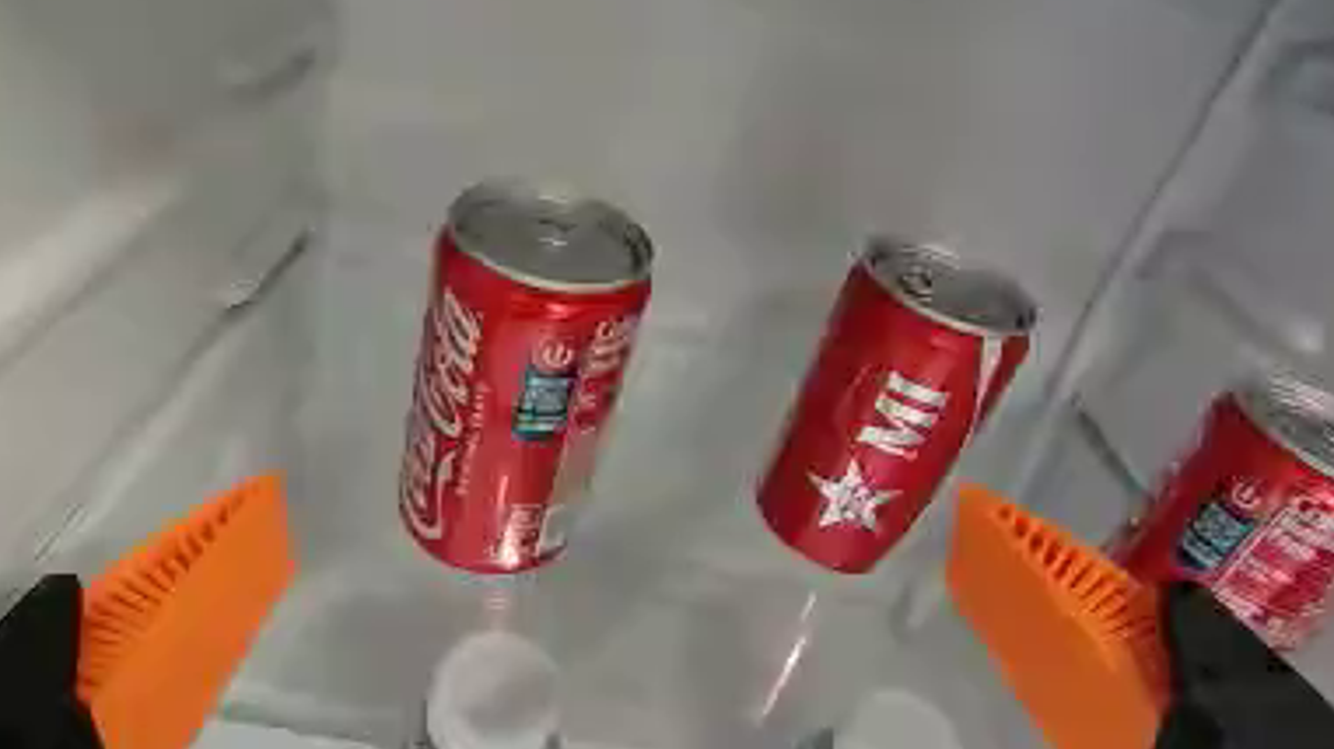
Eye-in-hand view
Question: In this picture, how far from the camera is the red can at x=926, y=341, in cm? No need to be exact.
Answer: Looks like 24 centimetres.

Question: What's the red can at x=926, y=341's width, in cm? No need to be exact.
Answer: Roughly 5 centimetres.

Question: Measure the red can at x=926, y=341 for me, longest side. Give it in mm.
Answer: It's 107 millimetres long.

